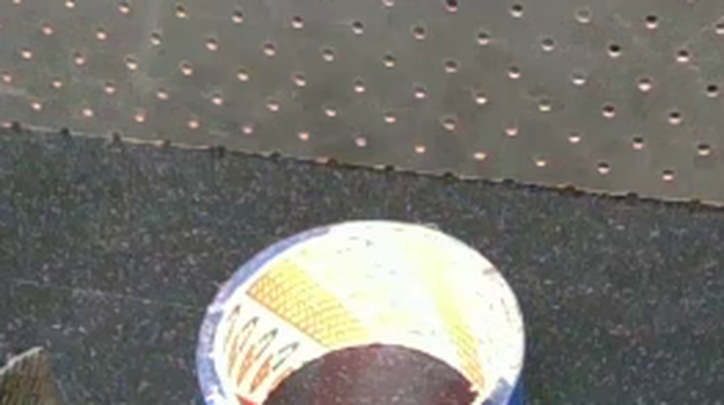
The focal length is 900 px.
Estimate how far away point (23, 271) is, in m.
0.34
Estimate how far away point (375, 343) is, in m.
0.29
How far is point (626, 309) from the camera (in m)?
0.32
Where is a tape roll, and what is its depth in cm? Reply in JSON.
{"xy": [364, 287], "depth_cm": 28.0}
